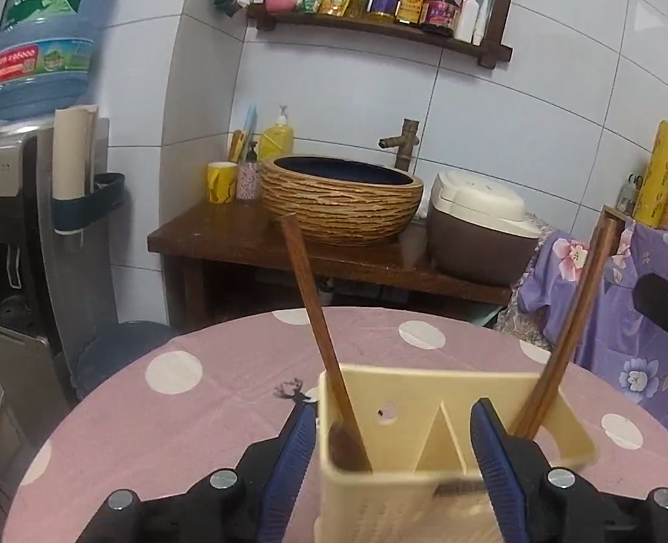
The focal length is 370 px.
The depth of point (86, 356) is 71.8 centimeters.
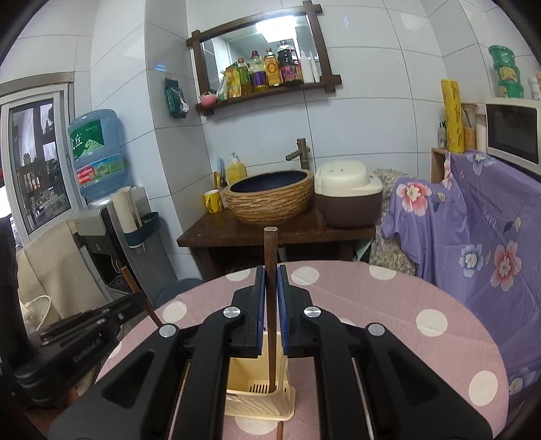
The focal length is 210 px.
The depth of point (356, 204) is 59.0 centimeters.
